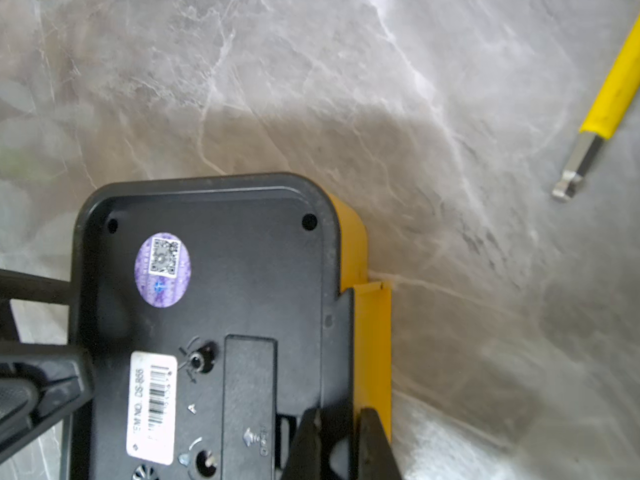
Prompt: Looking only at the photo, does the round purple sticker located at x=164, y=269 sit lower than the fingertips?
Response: no

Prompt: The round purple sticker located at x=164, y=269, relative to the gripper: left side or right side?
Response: left

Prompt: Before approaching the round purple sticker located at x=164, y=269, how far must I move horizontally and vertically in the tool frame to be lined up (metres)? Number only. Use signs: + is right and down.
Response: (-0.058, -0.029)

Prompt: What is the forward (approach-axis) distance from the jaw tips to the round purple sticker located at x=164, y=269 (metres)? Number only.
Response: 0.032

